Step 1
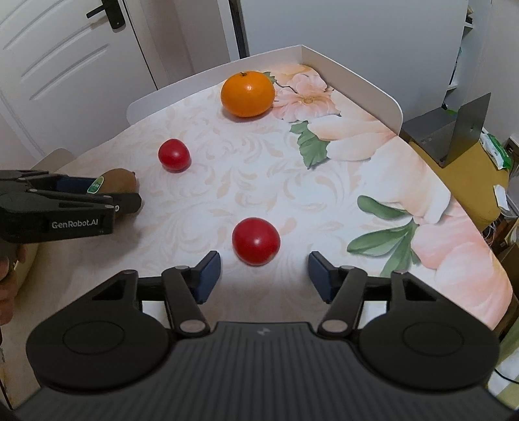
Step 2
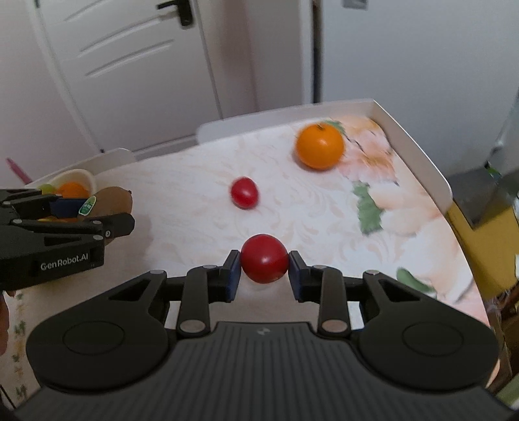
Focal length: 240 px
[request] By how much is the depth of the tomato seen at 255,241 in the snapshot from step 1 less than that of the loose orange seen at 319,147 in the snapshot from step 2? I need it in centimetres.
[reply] 10.9
